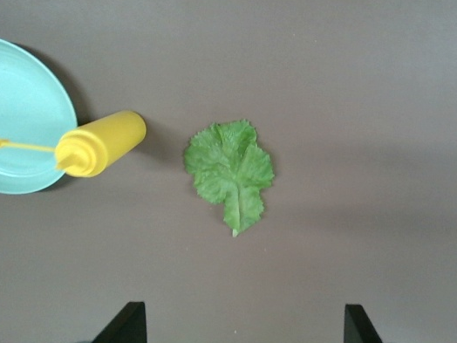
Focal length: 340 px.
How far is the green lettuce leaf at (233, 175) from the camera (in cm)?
48.8
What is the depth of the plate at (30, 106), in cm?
44.3
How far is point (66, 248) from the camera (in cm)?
51.7
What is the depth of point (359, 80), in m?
0.444
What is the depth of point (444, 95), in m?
0.454
